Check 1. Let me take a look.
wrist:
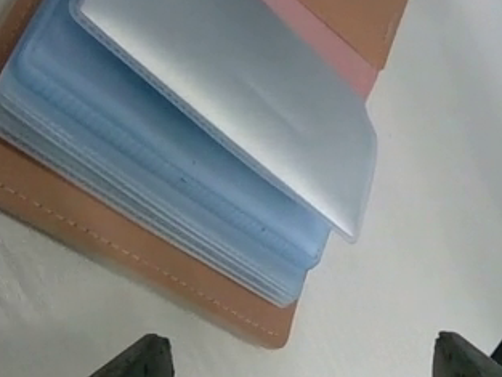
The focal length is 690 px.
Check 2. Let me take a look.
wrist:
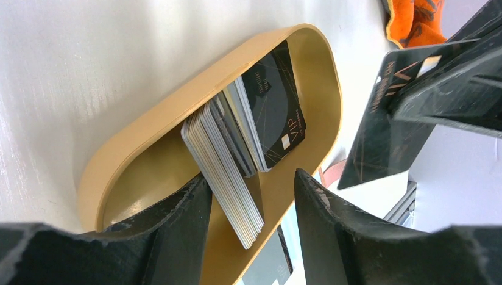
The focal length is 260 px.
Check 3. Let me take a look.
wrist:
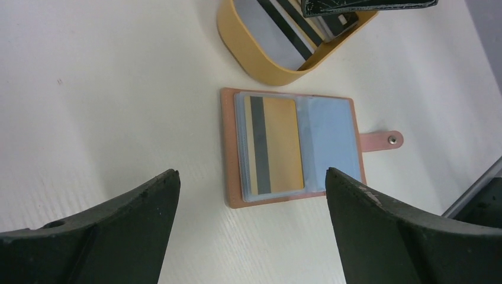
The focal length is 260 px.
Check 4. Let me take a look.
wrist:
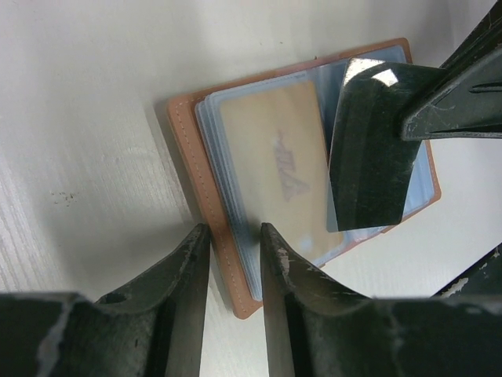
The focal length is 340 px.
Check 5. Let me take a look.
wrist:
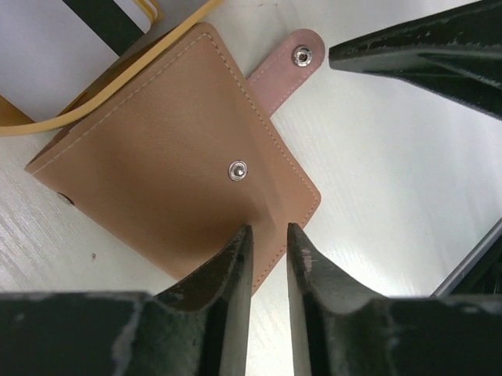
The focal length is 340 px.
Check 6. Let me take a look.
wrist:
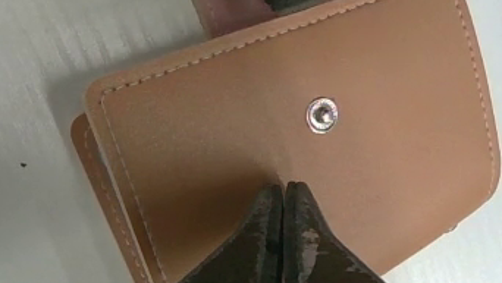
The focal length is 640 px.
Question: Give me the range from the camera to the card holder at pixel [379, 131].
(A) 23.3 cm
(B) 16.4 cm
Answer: B

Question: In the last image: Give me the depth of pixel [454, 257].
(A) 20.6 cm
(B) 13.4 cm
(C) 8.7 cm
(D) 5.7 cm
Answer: A

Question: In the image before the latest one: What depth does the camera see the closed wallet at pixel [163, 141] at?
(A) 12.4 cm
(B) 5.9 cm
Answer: A

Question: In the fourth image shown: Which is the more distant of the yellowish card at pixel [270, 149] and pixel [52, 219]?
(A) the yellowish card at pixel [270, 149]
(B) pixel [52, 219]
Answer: A

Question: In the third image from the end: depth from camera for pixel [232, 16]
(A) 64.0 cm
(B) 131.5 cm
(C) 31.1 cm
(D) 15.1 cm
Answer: D

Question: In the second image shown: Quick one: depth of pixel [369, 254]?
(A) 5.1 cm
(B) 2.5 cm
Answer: A

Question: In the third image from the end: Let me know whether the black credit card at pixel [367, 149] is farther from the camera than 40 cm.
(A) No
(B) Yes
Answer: A

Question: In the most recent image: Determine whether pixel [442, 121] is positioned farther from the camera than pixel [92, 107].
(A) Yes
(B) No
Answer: A

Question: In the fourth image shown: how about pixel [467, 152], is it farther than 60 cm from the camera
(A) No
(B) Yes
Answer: A

